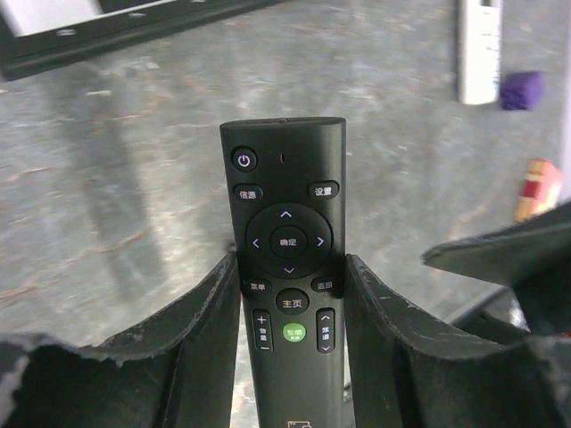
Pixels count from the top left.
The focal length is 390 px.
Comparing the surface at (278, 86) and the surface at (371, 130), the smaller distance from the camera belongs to the surface at (278, 86).
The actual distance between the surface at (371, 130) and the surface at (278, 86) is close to 10 cm.
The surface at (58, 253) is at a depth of 21 cm.
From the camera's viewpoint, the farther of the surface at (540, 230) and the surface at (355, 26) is the surface at (355, 26).
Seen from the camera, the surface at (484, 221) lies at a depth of 48 cm.
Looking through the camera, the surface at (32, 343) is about 3 cm away.
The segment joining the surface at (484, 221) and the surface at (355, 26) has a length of 31 cm.
